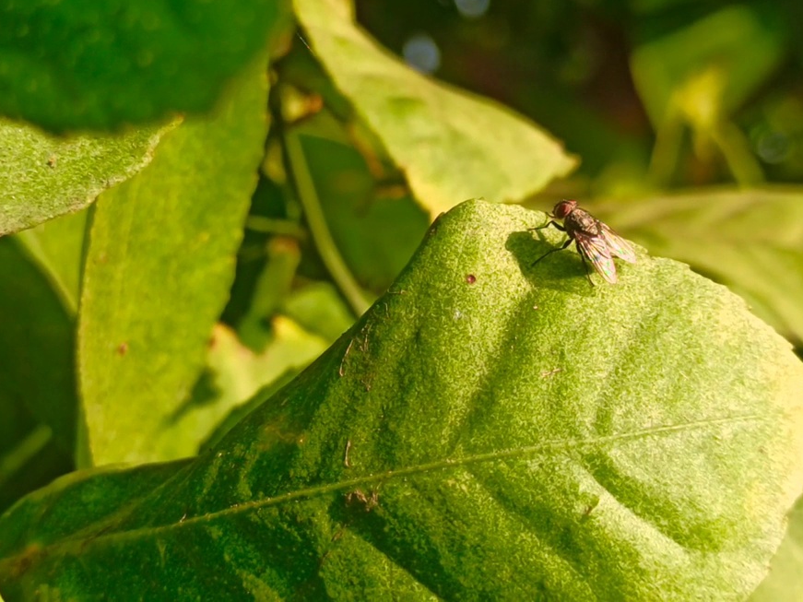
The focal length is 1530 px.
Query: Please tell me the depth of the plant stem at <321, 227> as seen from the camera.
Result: 0.160 meters
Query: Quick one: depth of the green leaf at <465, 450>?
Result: 0.094 meters
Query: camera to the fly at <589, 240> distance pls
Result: 0.111 meters
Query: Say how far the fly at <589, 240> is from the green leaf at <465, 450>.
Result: 0.024 meters
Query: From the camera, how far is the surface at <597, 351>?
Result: 0.096 meters
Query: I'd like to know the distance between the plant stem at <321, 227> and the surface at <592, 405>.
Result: 0.069 meters
